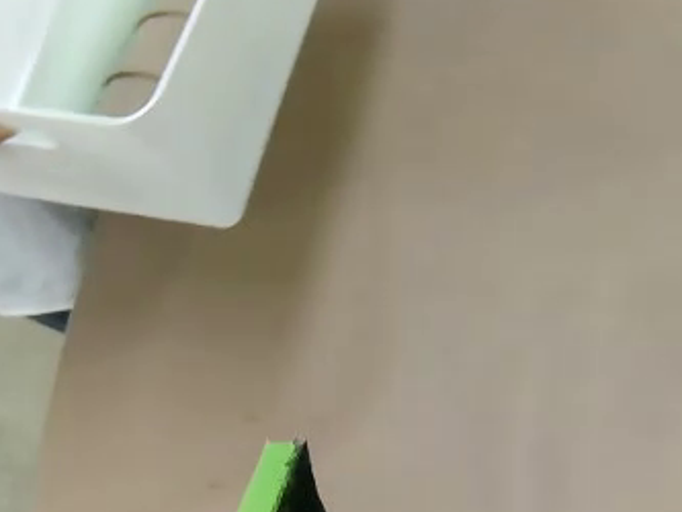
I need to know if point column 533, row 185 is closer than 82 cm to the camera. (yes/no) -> yes
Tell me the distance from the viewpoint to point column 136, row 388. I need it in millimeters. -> About 593 mm.
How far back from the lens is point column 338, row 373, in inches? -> 21.9 in from the camera.
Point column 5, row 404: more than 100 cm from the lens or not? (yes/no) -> yes
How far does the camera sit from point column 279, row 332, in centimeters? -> It's roughly 58.2 cm from the lens.
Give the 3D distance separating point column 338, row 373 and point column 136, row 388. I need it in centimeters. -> Roughly 17.3 cm.
